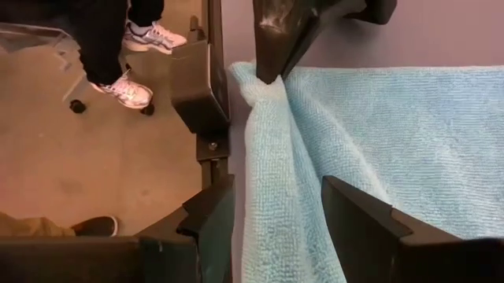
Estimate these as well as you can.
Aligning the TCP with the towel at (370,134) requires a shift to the right.
